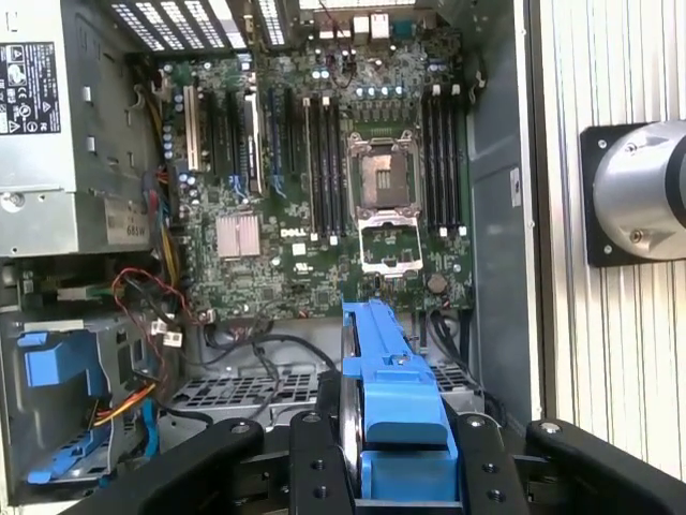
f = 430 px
How far away from the viewer does pixel (651, 59) sit in inches? Leave out the unit.

19.0

Locate the motherboard with one point.

(323, 182)

At what distance from the camera does pixel (105, 102) appear in inches? Leave out the unit.

13.9

